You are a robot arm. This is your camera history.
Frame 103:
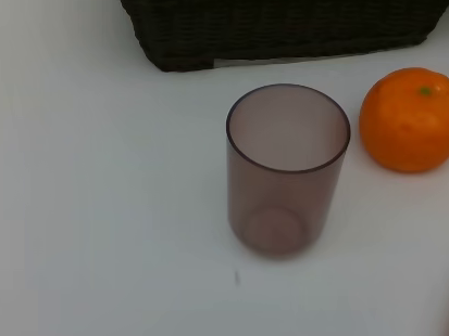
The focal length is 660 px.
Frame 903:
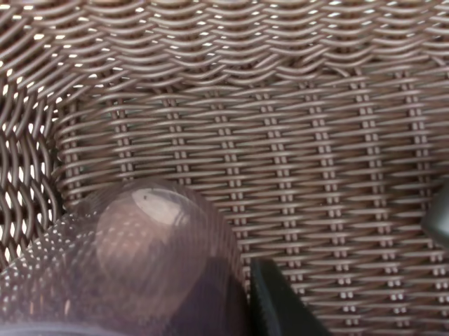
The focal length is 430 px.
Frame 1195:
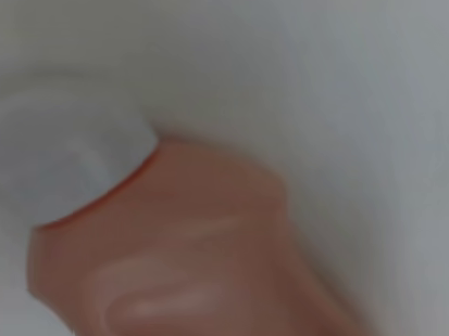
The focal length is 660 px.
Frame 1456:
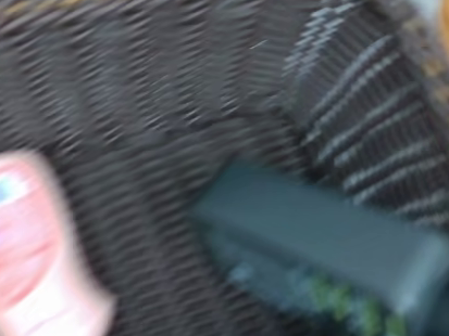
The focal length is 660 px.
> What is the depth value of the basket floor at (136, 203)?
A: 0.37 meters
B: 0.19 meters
A
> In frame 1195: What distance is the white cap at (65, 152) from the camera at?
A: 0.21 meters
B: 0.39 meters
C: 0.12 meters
C
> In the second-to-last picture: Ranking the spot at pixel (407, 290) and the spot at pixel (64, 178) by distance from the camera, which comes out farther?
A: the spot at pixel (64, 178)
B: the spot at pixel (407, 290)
B
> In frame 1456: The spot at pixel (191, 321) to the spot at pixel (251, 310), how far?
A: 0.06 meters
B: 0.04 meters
B
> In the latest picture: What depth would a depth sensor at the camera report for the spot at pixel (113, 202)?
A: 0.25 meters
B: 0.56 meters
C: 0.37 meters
C
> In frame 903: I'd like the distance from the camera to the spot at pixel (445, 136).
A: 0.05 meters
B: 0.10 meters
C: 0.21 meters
C
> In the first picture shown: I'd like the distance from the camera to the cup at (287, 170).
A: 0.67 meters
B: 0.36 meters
B
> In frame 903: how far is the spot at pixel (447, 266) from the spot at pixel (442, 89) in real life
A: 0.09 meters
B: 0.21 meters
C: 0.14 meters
A
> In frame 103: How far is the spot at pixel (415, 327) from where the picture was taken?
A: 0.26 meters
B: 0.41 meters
B
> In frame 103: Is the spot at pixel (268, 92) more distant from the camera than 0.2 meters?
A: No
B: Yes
B
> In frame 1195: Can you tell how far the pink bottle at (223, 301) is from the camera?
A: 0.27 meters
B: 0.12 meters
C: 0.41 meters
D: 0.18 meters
B
